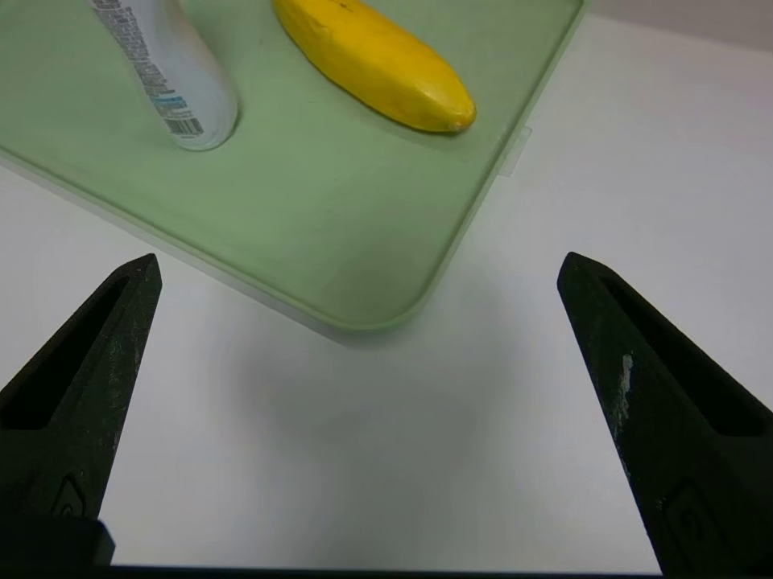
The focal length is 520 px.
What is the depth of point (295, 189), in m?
0.272
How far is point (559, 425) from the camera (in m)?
0.210
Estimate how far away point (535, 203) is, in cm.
24.7
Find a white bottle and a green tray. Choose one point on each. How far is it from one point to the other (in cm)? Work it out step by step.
White bottle: pixel (181, 75), depth ≈ 24.3 cm
Green tray: pixel (324, 207), depth ≈ 26.5 cm
Gap in the image plane ≈ 9.0 cm
Depth gap = 26.5 - 24.3 = 2.2 cm
Total distance = sqrt(gap in the image plane^2 + depth gap^2) = sqrt(9.0^2 + 2.2^2) = 9.3 cm
